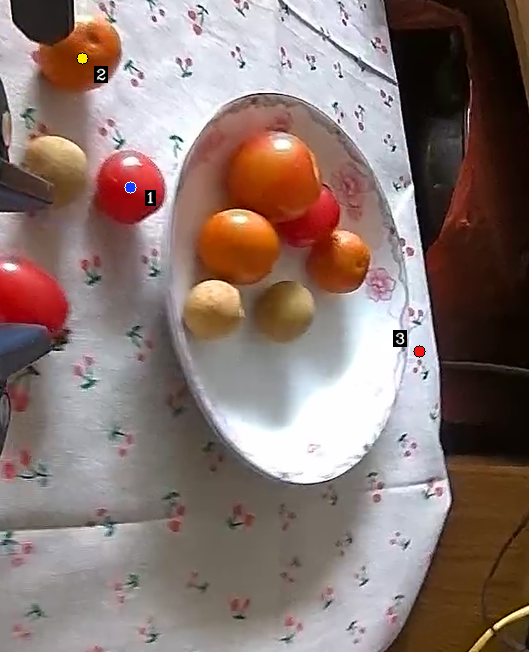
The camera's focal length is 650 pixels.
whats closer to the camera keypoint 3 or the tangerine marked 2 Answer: the tangerine marked 2
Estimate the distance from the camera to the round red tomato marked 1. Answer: approximately 9.3 in
